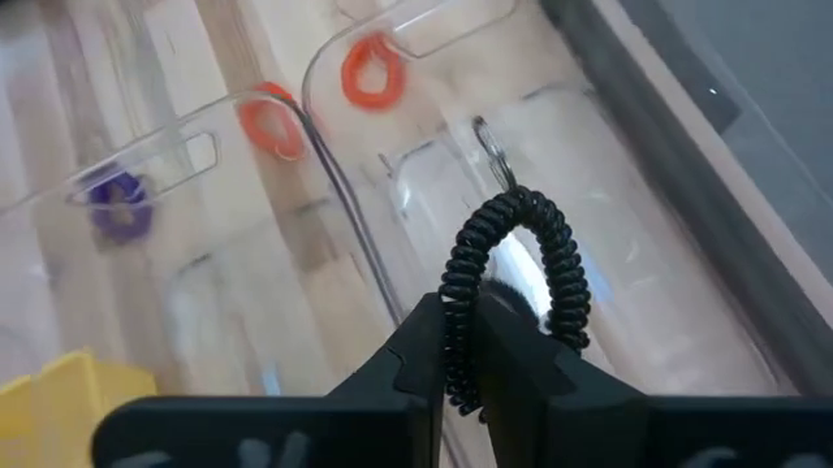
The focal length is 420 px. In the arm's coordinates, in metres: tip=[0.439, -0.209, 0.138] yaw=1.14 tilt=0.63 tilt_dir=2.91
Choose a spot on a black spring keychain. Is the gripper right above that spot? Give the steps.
Black spring keychain: at (519, 209)
Where the gripper would land: (473, 331)
Gap right in the image ≈ 0.016 m
Gap up in the image ≈ 0.021 m
Image right, in the arm's axes = (cos(yaw), sin(yaw)) = (cos(1.14), sin(1.14)) = (0.418, 0.909)
Image up, in the arm's axes = (-sin(yaw), cos(yaw)) = (-0.909, 0.418)
Move = gap right * image right + gap up * image up = 0.016 * (0.418, 0.909) + 0.021 * (-0.909, 0.418) = (-0.012, 0.023) m
Goal = tip + move = (0.439, -0.209) + (-0.012, 0.023) = (0.427, -0.186) m
Length of the move = sqrt((-0.012)^2 + 0.023^2) = 0.026 m
Lined up (within 0.02 m)? 0.026 >= 0.02, so no
